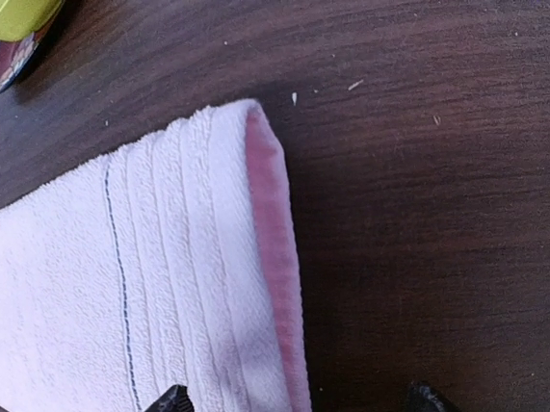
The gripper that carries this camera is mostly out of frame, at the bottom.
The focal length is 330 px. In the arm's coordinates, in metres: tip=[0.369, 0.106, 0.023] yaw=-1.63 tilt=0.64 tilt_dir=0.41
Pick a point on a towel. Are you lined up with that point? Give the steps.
Towel: at (141, 274)
Going straight down, the gripper lands at: (300, 403)
Gap right in the image ≈ -0.061 m
Gap up in the image ≈ 0.040 m
Image right, in the arm's axes = (cos(yaw), sin(yaw)) = (cos(-1.63), sin(-1.63)) = (-0.059, -0.998)
Image up, in the arm's axes = (-sin(yaw), cos(yaw)) = (0.998, -0.059)
Move = gap right · image right + gap up · image up = -0.061 · (-0.059, -0.998) + 0.040 · (0.998, -0.059) = (0.044, 0.059) m
Target = tip + move = (0.369, 0.106) + (0.044, 0.059) = (0.413, 0.165) m
Length of the move = √(0.044² + 0.059²) = 0.074 m
Lined up (within 0.02 m)? 0.074 ≥ 0.02, so no
